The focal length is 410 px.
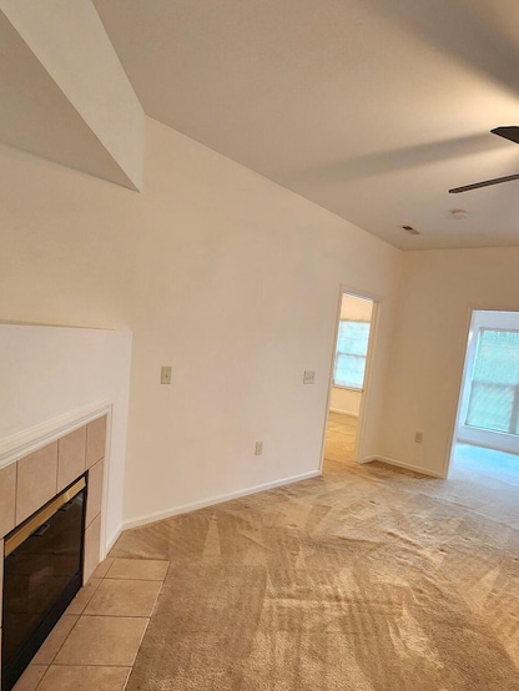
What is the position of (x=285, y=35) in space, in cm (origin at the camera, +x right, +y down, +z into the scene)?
(12, -127, 189)

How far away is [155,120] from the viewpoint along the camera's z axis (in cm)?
282

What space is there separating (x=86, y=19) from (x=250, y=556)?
9.35 ft

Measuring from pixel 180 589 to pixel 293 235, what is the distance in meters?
2.91

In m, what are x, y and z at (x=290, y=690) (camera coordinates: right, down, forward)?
(0.13, 1.46, 1.56)

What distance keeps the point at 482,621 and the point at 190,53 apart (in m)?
3.27

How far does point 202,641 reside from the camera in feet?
5.96

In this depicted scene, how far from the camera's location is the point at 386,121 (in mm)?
2380

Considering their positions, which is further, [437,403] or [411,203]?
[437,403]

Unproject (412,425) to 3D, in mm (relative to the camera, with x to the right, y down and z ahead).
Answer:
(1914, 1036, 4933)

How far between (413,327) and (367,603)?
3.55 metres

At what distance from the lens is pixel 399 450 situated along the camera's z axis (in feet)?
16.5

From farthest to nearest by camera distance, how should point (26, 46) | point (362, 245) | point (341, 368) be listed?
point (341, 368) → point (362, 245) → point (26, 46)

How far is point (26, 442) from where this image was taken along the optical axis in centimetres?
152

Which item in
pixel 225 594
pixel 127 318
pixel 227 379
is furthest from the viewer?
pixel 227 379

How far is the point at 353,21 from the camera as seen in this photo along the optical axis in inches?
69.2

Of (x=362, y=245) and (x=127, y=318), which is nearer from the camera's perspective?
(x=127, y=318)

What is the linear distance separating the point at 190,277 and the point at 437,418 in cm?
337

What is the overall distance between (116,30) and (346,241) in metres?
2.80

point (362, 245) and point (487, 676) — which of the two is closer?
point (487, 676)

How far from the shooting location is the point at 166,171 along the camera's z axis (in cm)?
291

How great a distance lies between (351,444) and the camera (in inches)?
228

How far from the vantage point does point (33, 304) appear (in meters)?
2.32
